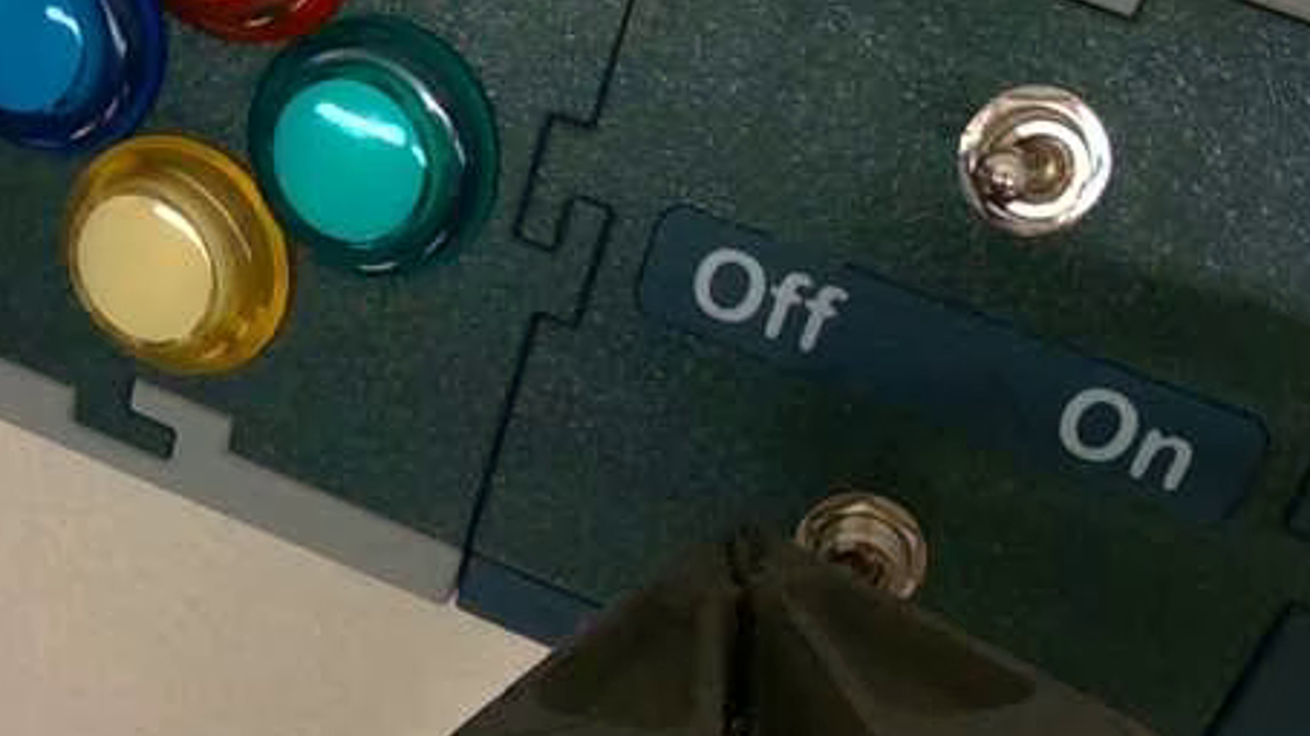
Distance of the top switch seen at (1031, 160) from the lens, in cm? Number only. 14.0
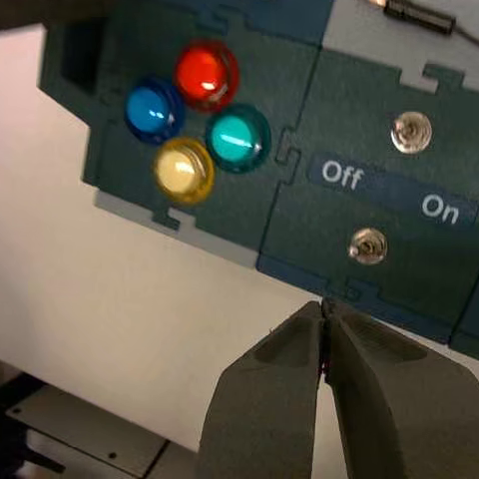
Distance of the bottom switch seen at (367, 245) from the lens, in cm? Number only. 19.8
